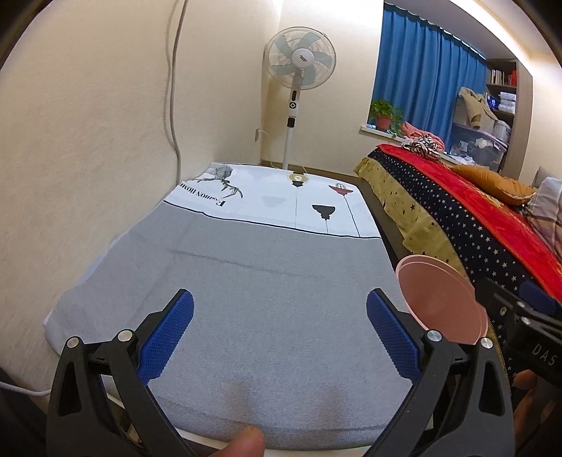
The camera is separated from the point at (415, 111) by 177.3 cm.
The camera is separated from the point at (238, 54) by 61.1 cm.
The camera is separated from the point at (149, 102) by 28.1 cm.
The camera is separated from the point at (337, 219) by 47.3 cm.
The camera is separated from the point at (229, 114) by 72.5 cm.
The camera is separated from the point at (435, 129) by 184.0 cm.
